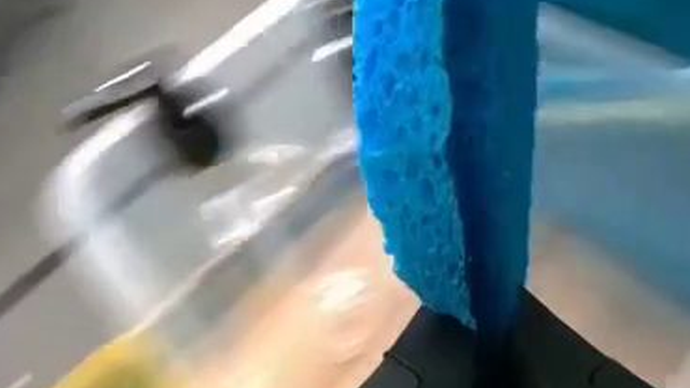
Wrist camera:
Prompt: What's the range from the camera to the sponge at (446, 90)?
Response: The depth is 0.07 metres.

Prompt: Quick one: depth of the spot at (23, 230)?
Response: It's about 1.95 metres away.

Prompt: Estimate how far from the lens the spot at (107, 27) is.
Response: 2.56 metres.

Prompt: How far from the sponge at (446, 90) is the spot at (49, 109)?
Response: 2.49 metres

